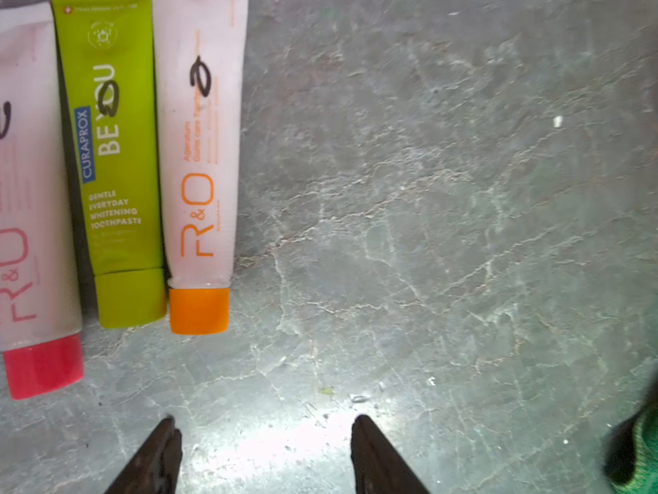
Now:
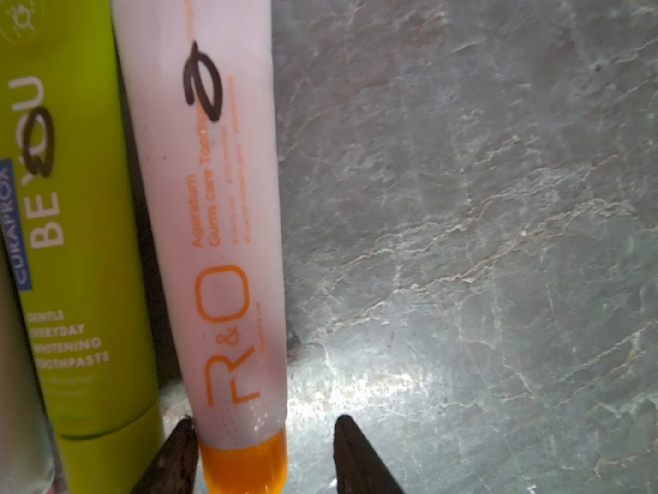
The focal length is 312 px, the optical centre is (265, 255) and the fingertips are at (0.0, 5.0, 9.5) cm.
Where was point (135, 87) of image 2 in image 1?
[161, 73]
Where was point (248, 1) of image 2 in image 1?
[231, 38]
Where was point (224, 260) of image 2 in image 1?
[201, 170]
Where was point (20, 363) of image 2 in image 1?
[70, 238]
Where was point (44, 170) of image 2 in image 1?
[111, 112]
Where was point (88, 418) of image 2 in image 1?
[125, 258]
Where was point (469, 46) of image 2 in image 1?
[357, 73]
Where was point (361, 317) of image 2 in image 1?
[299, 237]
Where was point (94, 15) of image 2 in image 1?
[145, 38]
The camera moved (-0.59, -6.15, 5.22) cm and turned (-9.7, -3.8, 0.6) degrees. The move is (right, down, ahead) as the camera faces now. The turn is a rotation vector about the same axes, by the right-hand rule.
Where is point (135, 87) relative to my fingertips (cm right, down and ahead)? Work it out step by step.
Same point in image 1: (161, 73)
Lens distortion: small, but non-square pixels can throw off triangulation
Depth by eye ≈ 8.1 cm
Right of the camera ≈ -3.4 cm
Down from the camera ≈ -4.1 cm
Offset = (right, down, depth) - fingertips = (-3.4, -4.1, 8.1) - (0.0, 5.0, 9.5) = (-3.4, -9.1, -1.4) cm
Would closing now pinch that exact spot? no
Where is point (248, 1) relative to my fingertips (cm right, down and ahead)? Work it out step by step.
Same point in image 1: (231, 38)
Lens distortion: small, but non-square pixels can throw off triangulation
Depth by eye ≈ 7.7 cm
Right of the camera ≈ -0.4 cm
Down from the camera ≈ -5.9 cm
Offset = (right, down, depth) - fingertips = (-0.4, -5.9, 7.7) - (0.0, 5.0, 9.5) = (-0.4, -10.9, -1.8) cm
Would closing now pinch that exact spot? no
